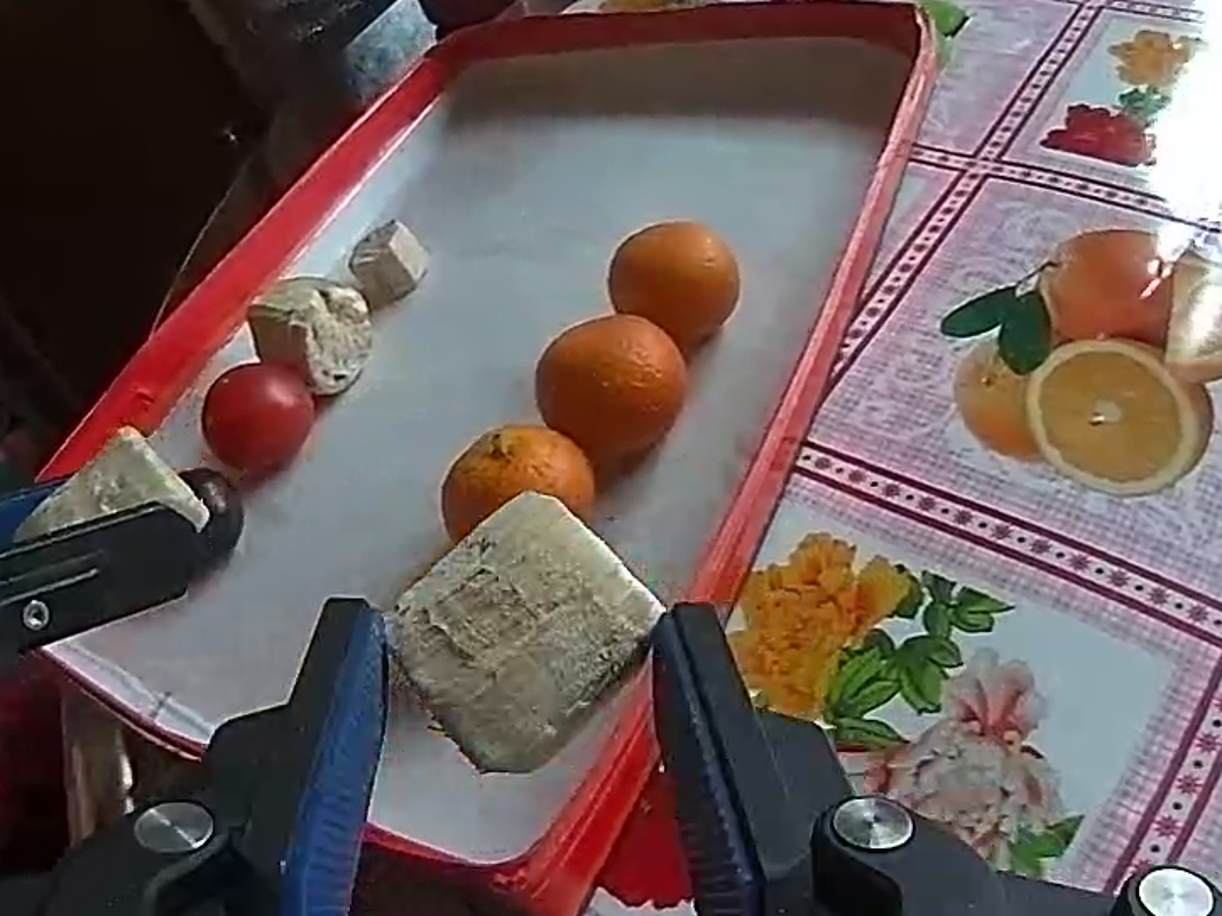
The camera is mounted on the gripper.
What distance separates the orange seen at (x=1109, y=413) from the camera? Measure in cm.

About 21 centimetres

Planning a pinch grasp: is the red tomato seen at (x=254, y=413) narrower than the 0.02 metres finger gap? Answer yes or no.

No

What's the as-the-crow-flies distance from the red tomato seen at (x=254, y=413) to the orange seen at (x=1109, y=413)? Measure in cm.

About 22 centimetres

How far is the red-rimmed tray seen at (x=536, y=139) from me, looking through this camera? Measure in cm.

About 39 centimetres

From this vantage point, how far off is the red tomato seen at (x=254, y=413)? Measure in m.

About 0.29 metres

